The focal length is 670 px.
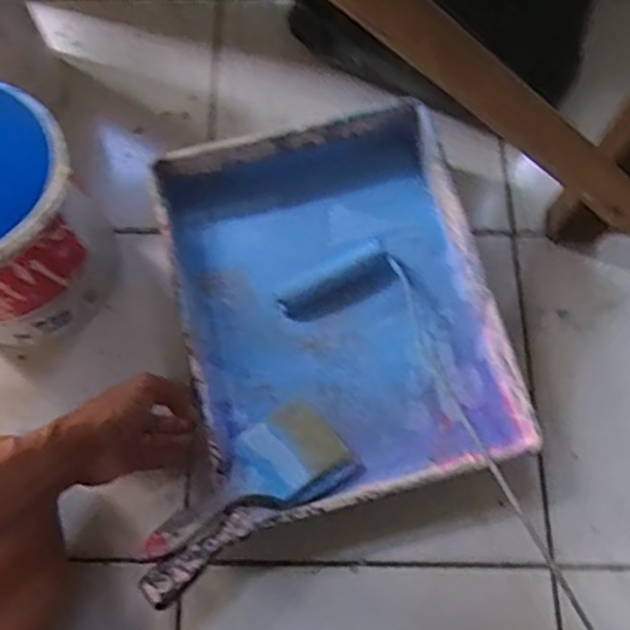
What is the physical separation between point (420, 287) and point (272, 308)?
0.468 ft

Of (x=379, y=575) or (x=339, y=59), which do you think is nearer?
(x=379, y=575)

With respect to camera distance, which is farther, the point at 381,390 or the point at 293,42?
the point at 293,42

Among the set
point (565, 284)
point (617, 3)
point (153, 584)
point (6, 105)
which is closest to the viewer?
point (153, 584)

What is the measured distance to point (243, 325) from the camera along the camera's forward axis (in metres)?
0.633

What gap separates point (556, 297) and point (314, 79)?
354mm

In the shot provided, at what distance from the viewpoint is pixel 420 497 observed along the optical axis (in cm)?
61.1

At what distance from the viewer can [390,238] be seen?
663 mm

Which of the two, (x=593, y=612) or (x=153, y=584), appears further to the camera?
(x=593, y=612)

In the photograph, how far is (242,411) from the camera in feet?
2.018

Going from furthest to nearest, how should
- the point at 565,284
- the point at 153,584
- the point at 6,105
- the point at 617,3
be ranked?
the point at 617,3
the point at 565,284
the point at 6,105
the point at 153,584

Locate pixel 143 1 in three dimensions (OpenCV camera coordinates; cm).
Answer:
(-20.7, -37.9, 79.7)

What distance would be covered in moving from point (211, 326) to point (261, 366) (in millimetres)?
60

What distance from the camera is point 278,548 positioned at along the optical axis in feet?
1.952

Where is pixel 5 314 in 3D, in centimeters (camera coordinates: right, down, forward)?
(-26.7, 0.0, 57.3)

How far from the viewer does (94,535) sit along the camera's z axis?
601 mm

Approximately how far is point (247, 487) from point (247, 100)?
43.4 cm

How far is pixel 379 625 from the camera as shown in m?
0.589

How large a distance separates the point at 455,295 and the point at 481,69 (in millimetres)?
258

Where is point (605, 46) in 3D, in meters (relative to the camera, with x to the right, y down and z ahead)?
(0.329, -0.304, 0.765)

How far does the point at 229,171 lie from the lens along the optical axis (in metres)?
0.692

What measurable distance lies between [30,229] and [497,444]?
426mm

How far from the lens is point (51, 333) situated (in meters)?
0.642
